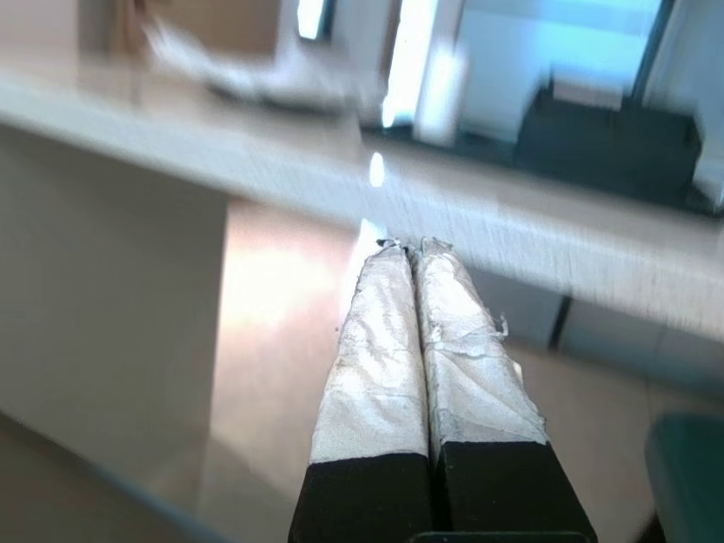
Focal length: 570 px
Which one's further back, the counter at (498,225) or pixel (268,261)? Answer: Pixel (268,261) lies farther out.
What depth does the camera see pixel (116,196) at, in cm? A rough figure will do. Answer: That's 92 cm.
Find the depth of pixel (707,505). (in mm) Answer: It's 526 mm away.
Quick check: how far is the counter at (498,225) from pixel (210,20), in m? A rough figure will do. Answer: About 2.63 m apart.
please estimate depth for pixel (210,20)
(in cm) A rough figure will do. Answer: About 264 cm.
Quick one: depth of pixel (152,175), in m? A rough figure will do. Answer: It's about 0.99 m away.
